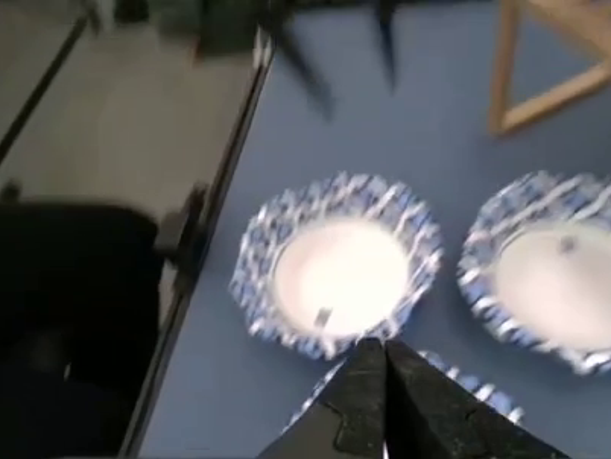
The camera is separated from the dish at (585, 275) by 393 mm.
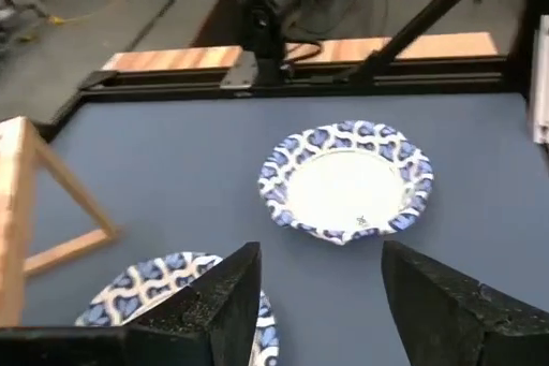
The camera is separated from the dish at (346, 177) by 427 mm.
